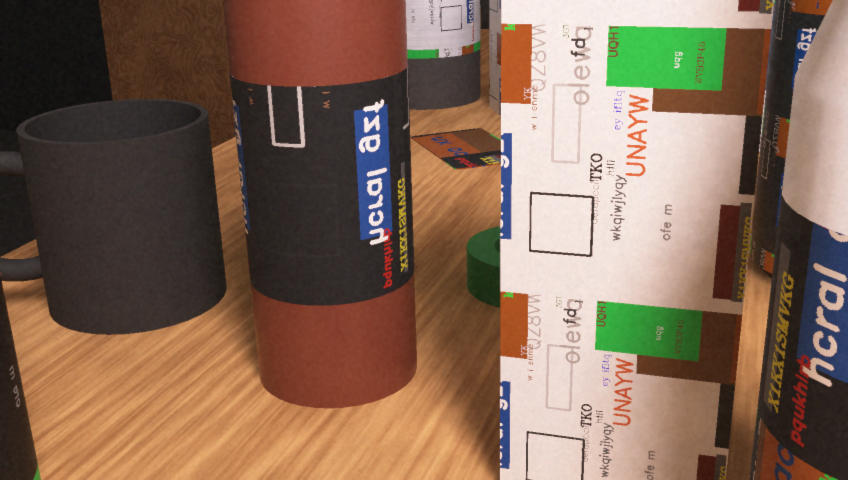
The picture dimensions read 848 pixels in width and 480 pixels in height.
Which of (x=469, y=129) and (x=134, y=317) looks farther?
(x=469, y=129)

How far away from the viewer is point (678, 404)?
0.888ft

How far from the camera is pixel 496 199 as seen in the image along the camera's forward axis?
1.817 feet

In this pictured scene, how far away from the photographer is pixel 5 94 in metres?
3.701

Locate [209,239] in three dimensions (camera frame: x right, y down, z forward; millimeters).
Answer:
(-92, 0, 419)

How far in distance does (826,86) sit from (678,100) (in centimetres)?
6.9

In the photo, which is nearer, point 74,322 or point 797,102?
point 797,102

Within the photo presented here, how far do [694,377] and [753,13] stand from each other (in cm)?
9.8

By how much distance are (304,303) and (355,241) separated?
2.8 centimetres

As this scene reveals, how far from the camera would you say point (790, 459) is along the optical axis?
0.197 meters

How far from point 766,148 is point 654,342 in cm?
19.2

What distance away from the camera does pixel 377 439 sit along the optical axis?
12.82 inches

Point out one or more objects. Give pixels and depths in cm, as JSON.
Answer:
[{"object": "card", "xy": [463, 147], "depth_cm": 65.3}]

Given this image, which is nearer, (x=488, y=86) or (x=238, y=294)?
(x=238, y=294)

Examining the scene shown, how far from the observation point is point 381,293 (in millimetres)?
336

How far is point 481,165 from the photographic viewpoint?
61.4cm

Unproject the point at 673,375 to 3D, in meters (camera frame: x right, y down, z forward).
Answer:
(0.069, 0.037, 0.268)

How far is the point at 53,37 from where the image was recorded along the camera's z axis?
352.1 centimetres
